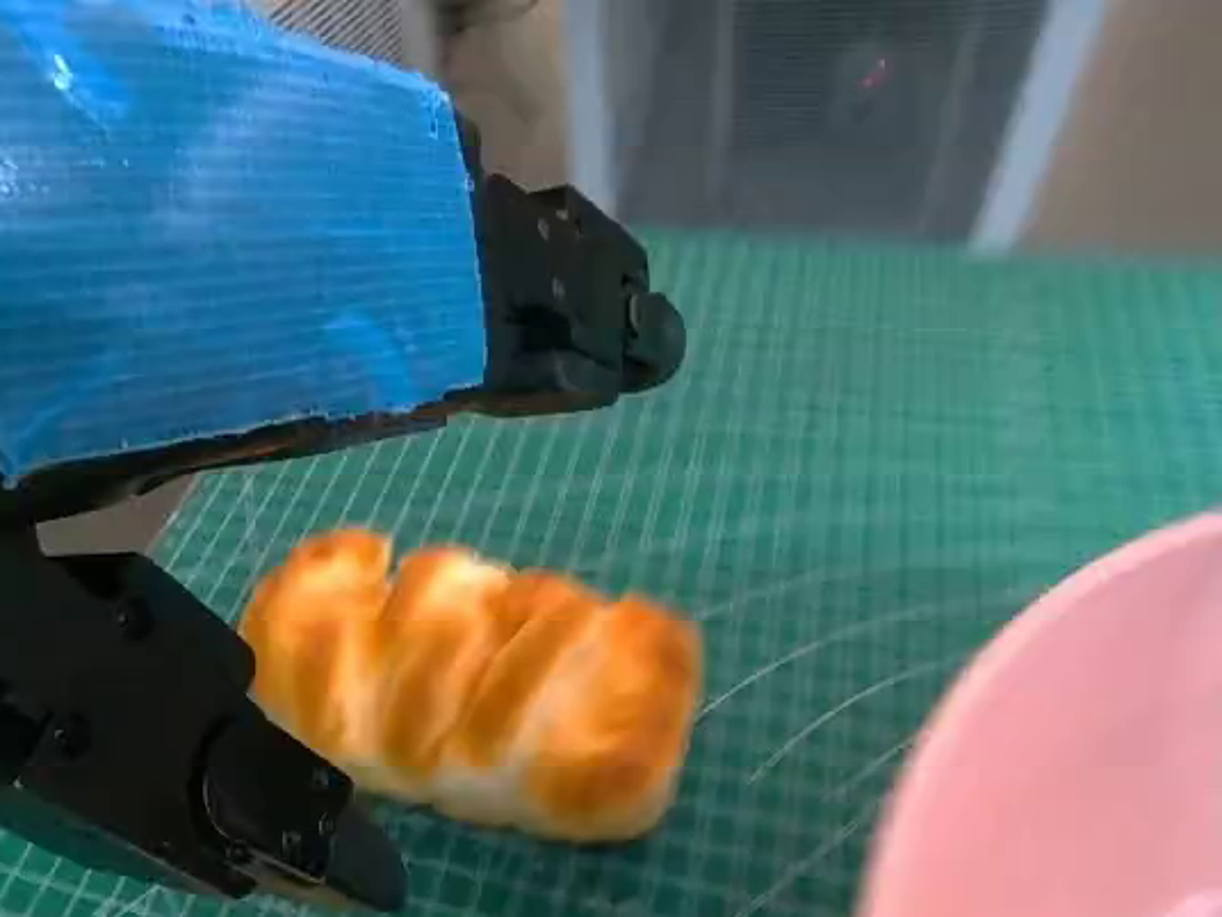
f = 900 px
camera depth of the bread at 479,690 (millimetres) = 192
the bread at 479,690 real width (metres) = 0.06
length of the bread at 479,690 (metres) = 0.11
